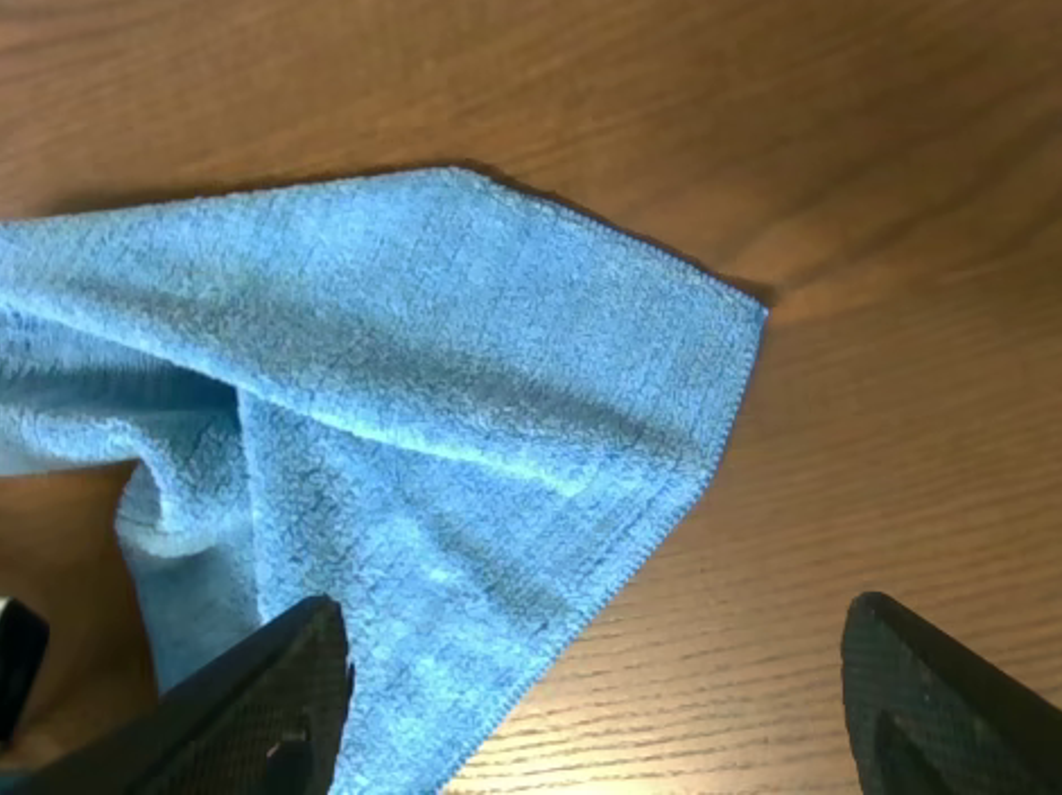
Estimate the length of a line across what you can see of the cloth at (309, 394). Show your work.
Actual size ≈ 22.3 cm
Edge pixels: (154, 659), (443, 169)
Size in the image = √((443 - 154)² + (659 - 169)²) = 569 px
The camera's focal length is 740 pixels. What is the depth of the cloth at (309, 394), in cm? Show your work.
Distance = focal length · actual size / size in the image = 740 · 22.3 / 569 = 29.0 cm
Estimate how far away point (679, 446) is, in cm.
24.8
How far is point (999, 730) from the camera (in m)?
0.061
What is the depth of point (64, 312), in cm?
27.6
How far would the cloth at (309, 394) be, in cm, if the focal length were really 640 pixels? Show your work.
Distance = focal length · actual size / size in the image = 640 · 22.3 / 569 = 25.1 cm
